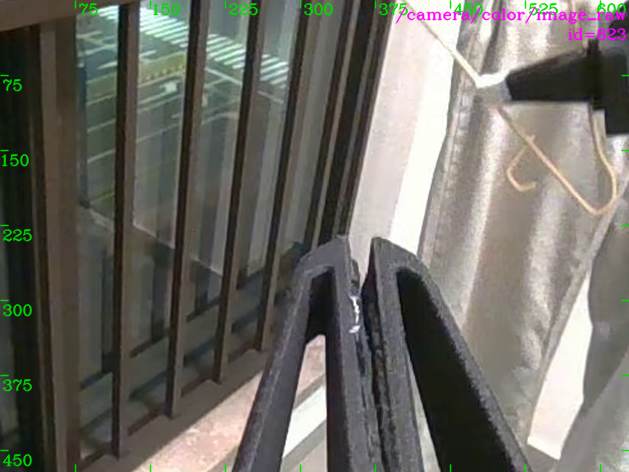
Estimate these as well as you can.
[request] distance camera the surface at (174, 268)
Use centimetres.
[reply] About 127 cm.
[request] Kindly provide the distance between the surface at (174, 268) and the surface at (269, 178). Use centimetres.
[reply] About 26 cm.
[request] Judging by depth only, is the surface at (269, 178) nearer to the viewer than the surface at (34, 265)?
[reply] No.
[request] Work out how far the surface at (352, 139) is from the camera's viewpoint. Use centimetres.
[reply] About 158 cm.
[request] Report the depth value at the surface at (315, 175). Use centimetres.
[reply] About 156 cm.
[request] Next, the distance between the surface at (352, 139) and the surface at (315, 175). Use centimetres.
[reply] About 10 cm.
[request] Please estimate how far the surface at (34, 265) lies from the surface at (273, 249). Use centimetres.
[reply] About 55 cm.
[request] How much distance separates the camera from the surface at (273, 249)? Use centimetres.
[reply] About 149 cm.
